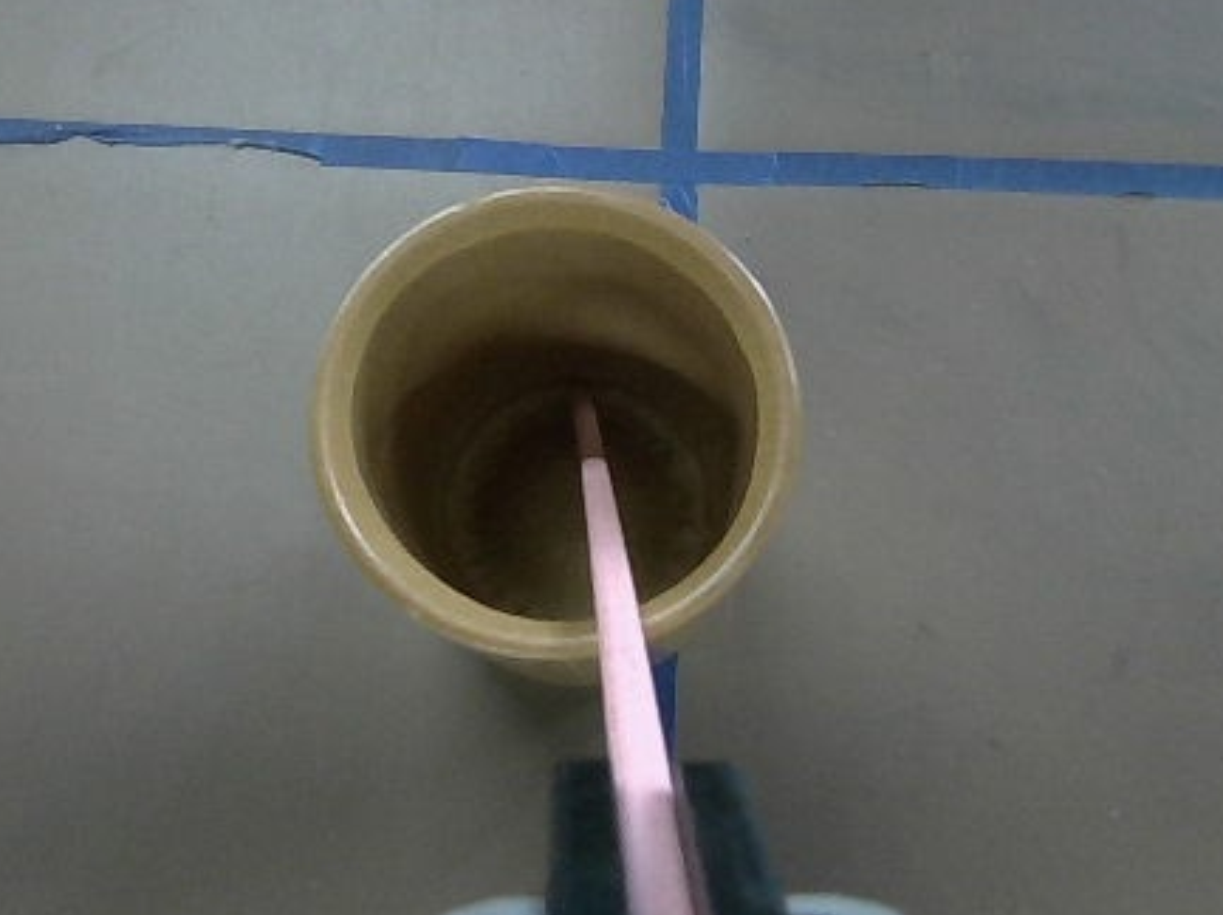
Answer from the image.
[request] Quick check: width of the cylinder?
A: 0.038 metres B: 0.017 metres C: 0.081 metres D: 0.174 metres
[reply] C
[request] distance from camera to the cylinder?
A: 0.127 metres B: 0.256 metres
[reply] B
